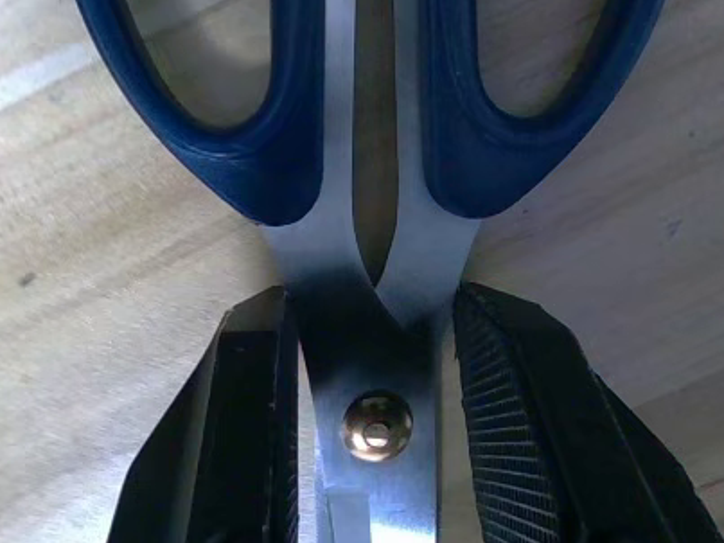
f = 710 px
am i right that pixel (512, 344) is further from camera than pixel (158, 168)
Yes or no?
no
What distance is pixel (581, 288) from the camera at in centimeters?
About 10.8 cm from the camera.
What depth would a depth sensor at the camera report for pixel (90, 195) in centimeters?
Maybe 10.2 cm.
How far back from the lens is pixel (189, 347) in centimeters?
That's 10.7 cm.
What's the depth of pixel (173, 522) in this frame in centimeters?
Its depth is about 6.1 cm.
Estimate the camera's range to pixel (399, 329). (Unit: centimeters)
Estimated at 9.8 cm.
What's the 3D distance pixel (189, 347) to pixel (399, 329) in centimeters?
3.3 cm
